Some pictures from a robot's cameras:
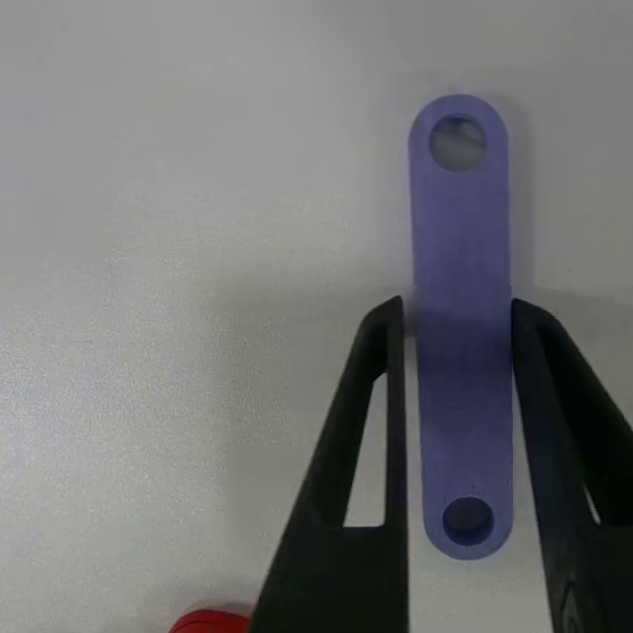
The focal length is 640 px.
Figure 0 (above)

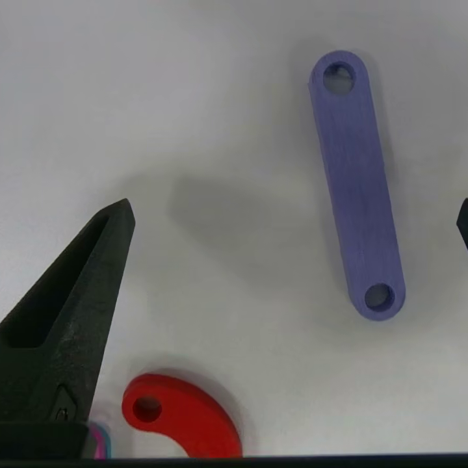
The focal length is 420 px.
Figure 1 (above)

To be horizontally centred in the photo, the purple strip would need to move left.
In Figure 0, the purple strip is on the right.
